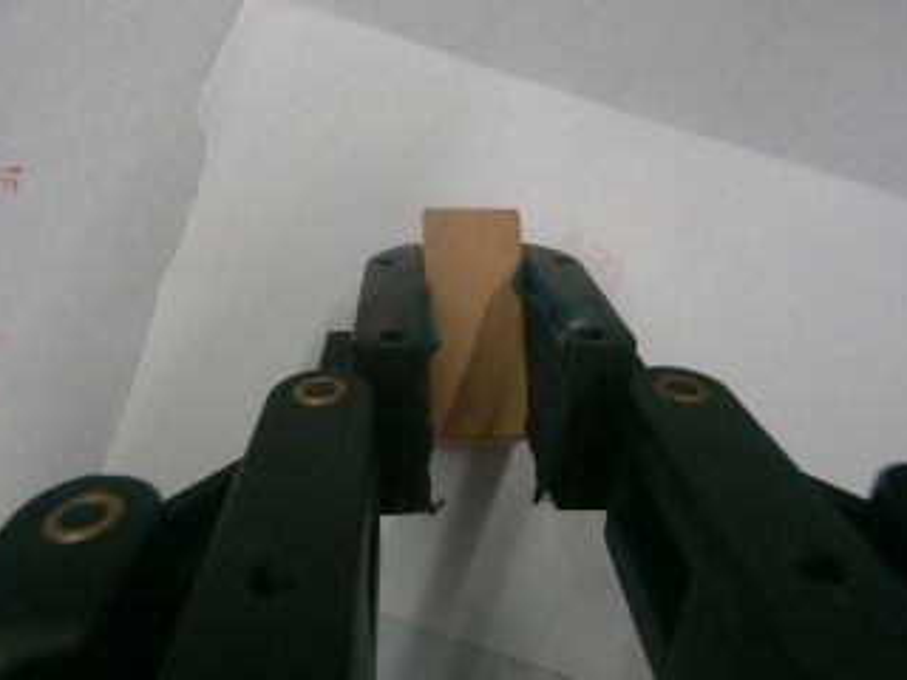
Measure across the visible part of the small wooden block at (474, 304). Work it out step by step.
Actual size ≈ 3.8 cm
Edge pixels: (471, 212), (479, 441)
Size in pixels = √((479 - 471)² + (441 - 212)²) = 229 px
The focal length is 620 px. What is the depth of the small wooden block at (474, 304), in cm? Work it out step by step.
Depth = focal length × actual size / size in pixels = 620 × 3.8 / 229 = 10.3 cm
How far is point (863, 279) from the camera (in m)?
0.119
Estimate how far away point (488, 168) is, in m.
0.122
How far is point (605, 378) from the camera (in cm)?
8.1
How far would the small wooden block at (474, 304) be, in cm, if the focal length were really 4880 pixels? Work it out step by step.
Depth = focal length × actual size / size in pixels = 4880 × 3.8 / 229 = 81.0 cm
